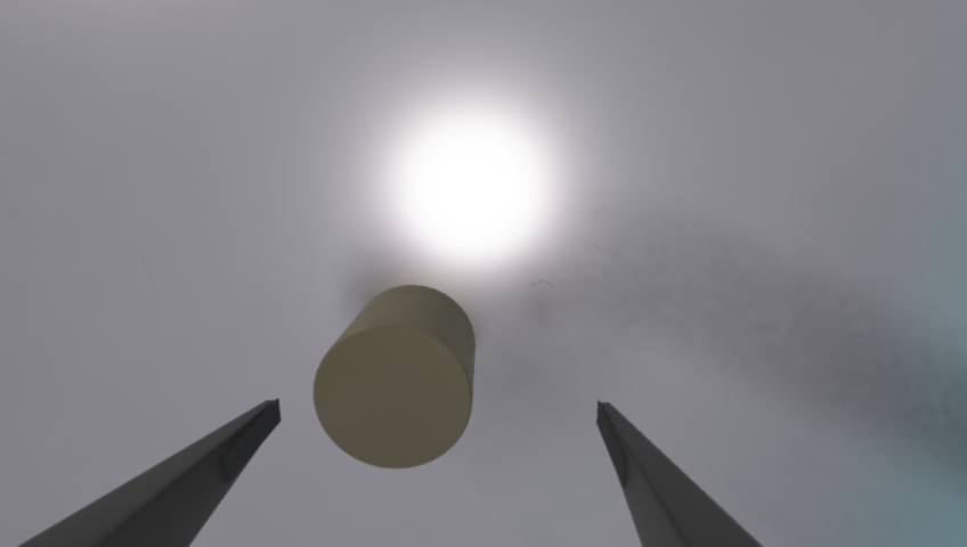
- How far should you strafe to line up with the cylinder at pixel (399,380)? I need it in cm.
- 1.0 cm left to line up with the cylinder at pixel (399,380).
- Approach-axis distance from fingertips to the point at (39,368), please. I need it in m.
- About 0.040 m.
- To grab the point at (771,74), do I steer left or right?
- Right, as far as I can tell.
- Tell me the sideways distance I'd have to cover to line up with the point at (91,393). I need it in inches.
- 5.3 in left, approximately.
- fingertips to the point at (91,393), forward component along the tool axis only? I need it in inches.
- Approximately 1.6 in.
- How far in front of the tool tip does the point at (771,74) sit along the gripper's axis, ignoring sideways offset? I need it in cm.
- I'd say 4.2 cm.
